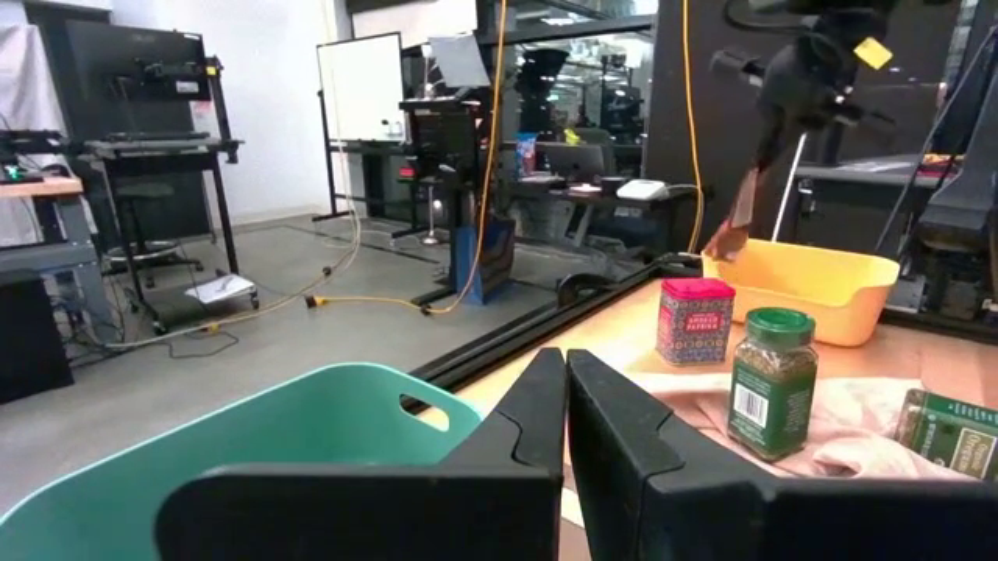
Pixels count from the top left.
Prompt: quick check: the pale cloth located at column 850, row 449 left or right of the tool tip
[a] left [b] right
Response: [b]

Prompt: Using the camera on the wrist, should the hand be nudged up or down to point right at the pale cloth located at column 850, row 449?
[a] down [b] up
Response: [a]

Prompt: Do we move right or left to line up with the green-labelled jar located at column 774, row 376?
[a] left [b] right
Response: [b]

